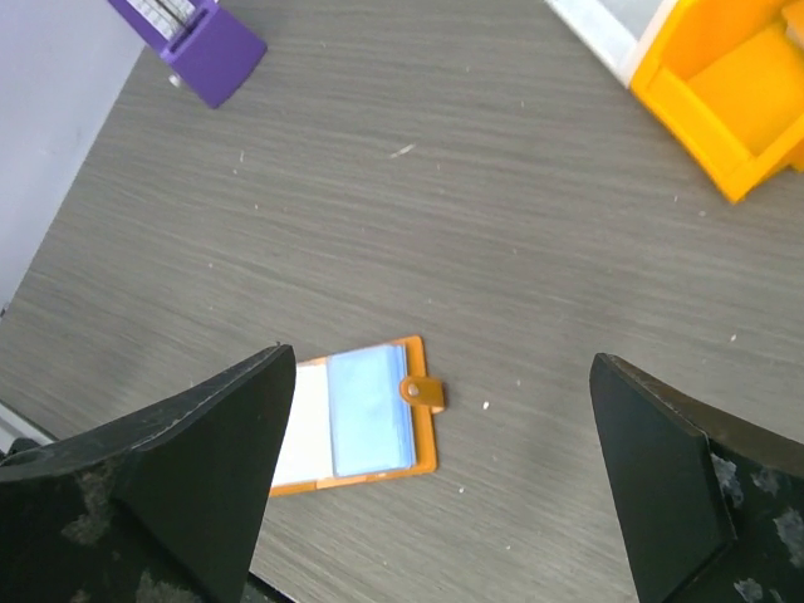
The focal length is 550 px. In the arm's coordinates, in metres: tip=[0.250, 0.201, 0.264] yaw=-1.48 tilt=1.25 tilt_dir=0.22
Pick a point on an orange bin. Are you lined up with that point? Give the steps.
Orange bin: pixel (731, 84)
Spot straight below the gripper: (576, 445)
Gap right in the picture ≈ 0.135 m
Gap up in the picture ≈ 0.252 m
Picture right, in the arm's axes = (cos(yaw), sin(yaw)) = (cos(-1.48), sin(-1.48)) = (0.091, -0.996)
Picture up, in the arm's axes = (-sin(yaw), cos(yaw)) = (0.996, 0.091)
Move = gap right × picture right + gap up × picture up = 0.135 × (0.091, -0.996) + 0.252 × (0.996, 0.091) = (0.263, -0.112) m
Target = tip + move = (0.250, 0.201) + (0.263, -0.112) = (0.513, 0.089) m
Length of the move = √(0.263² + (-0.112)²) = 0.286 m
Lined up (within 0.02 m)? 0.286 ≥ 0.02, so no
